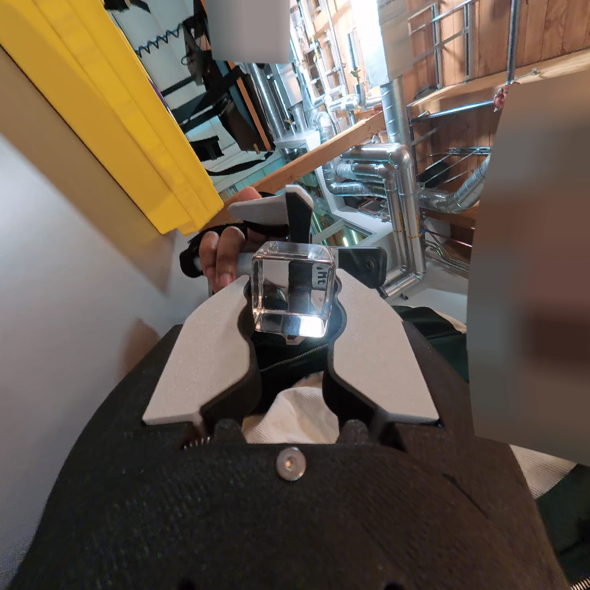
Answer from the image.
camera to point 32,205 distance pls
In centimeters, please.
16.0 cm
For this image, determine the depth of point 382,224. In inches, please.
142.4 in
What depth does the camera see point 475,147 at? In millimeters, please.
2637 mm
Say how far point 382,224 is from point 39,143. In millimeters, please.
3831 mm
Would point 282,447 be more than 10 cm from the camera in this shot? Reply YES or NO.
NO
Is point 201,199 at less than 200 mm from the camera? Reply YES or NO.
NO
